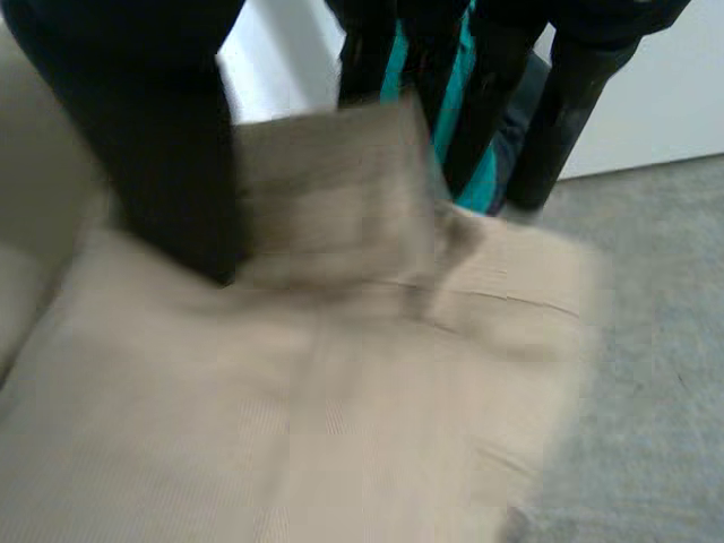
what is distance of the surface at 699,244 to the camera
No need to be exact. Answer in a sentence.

The estimated depth of the surface at 699,244 from the camera is 671 mm.

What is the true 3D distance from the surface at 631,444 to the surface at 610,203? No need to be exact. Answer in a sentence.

The surface at 631,444 and the surface at 610,203 sit about 417 mm from each other.

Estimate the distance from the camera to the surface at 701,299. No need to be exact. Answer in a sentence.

The image puts the surface at 701,299 at a depth of 624 mm.

